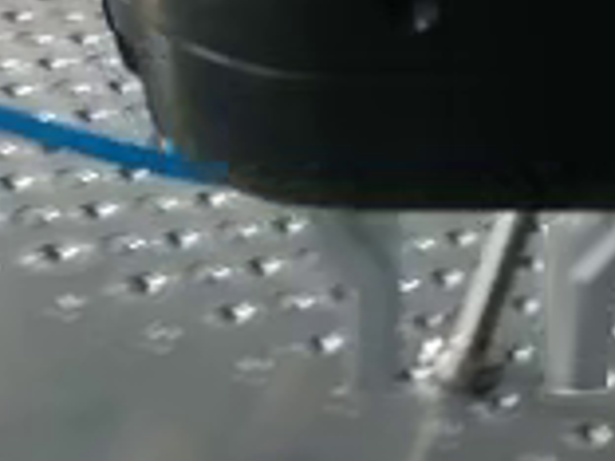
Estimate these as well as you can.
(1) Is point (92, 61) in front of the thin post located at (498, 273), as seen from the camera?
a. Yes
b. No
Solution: b
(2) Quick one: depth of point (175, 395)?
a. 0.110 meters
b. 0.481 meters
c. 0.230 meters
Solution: c
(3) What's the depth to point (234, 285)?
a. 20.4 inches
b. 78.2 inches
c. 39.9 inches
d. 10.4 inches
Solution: d
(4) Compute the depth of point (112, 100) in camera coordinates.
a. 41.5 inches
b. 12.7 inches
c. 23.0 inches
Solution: b
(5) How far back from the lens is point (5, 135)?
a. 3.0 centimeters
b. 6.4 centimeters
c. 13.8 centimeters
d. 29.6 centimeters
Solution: d
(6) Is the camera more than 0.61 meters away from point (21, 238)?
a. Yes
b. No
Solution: b
